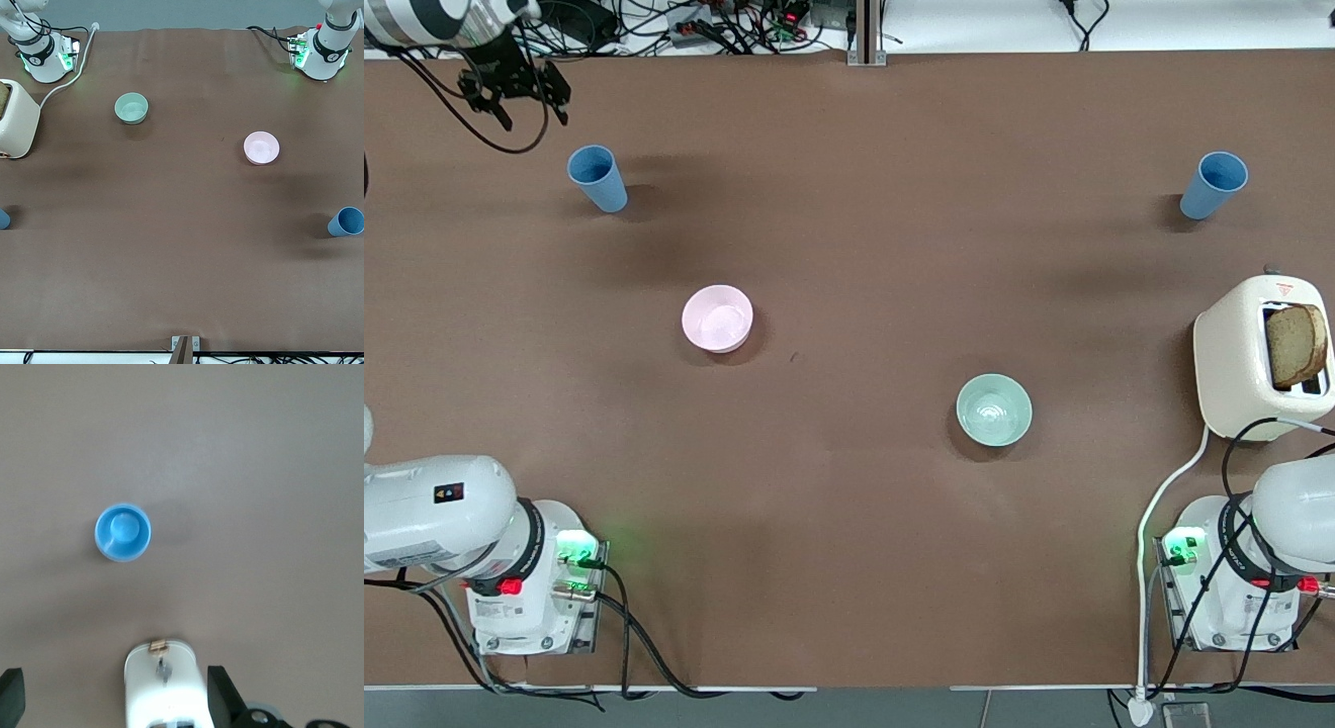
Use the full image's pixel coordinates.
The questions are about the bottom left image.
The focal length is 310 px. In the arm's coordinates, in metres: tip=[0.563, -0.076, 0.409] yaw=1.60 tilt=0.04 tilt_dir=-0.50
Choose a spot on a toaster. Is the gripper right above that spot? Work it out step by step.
Toaster: pixel (164, 694)
Going straight down, the gripper lands at: (132, 557)
Offset right in the image ≈ 0.046 m
Offset up in the image ≈ -0.177 m
Image right, in the arm's axes = (cos(yaw), sin(yaw)) = (cos(1.60), sin(1.60)) = (-0.029, 1.000)
Image up, in the arm's axes = (-sin(yaw), cos(yaw)) = (-1.000, -0.029)
Move = offset right × image right + offset up × image up = 0.046 × (-0.029, 1.000) + (-0.177) × (-1.000, -0.029) = (0.176, 0.051) m
Goal = tip + move = (0.563, -0.076) + (0.176, 0.051) = (0.739, -0.025) m
Distance to move = √(0.176² + 0.051²) = 0.183 m
Lined up (within 0.02 m)? 0.183 ≥ 0.02, so no
